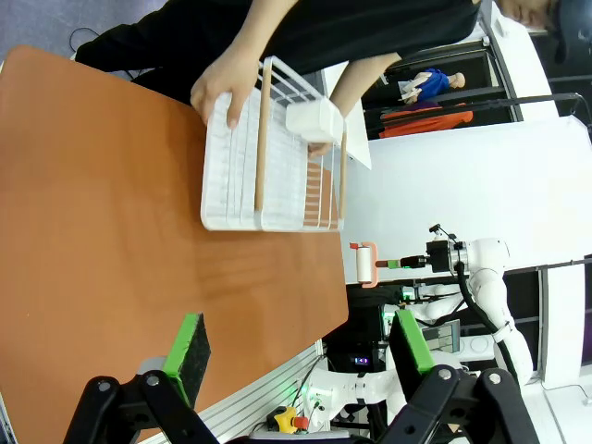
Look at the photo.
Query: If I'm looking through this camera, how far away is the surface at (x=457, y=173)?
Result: 69.7 inches
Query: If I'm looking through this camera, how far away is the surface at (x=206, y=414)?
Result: 25.2 inches
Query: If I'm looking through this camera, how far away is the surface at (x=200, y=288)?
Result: 23.0 inches
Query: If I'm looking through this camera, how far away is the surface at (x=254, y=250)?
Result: 29.9 inches
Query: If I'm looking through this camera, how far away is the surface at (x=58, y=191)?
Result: 14.2 inches
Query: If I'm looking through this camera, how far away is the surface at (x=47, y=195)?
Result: 13.6 inches
